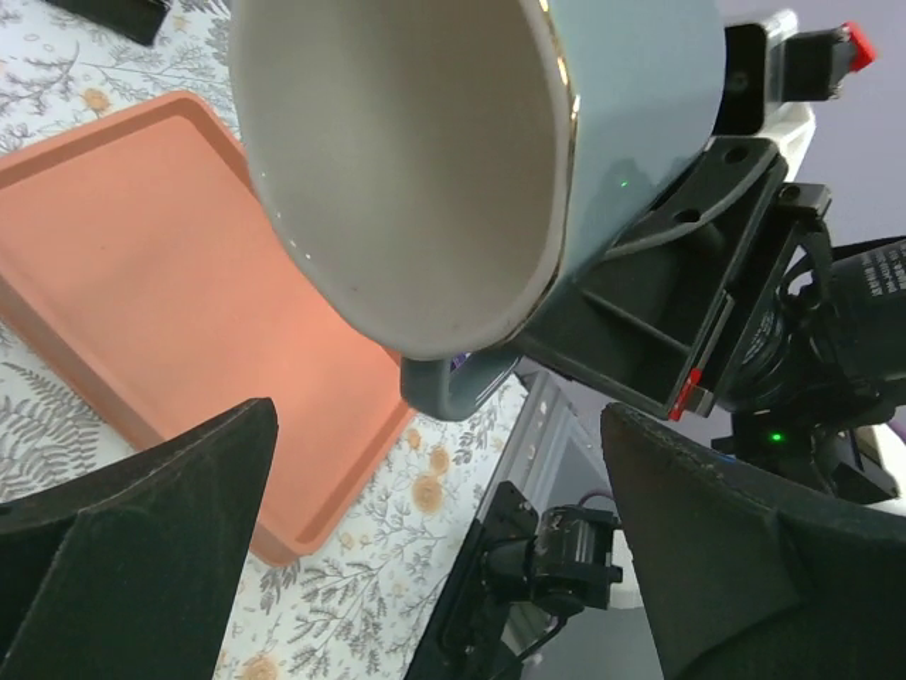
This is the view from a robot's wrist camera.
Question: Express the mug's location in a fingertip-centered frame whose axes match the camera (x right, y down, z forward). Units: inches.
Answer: (0.0, -2.6, -0.7)

